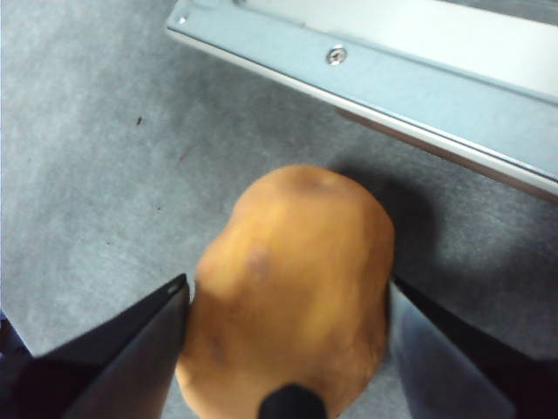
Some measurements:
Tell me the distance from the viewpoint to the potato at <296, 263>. 10.9 centimetres
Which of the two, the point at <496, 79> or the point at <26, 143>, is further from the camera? the point at <26, 143>
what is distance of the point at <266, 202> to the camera 11.9 centimetres
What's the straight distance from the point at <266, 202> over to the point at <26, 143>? 23.8 centimetres
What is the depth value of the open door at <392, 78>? 11.7 centimetres
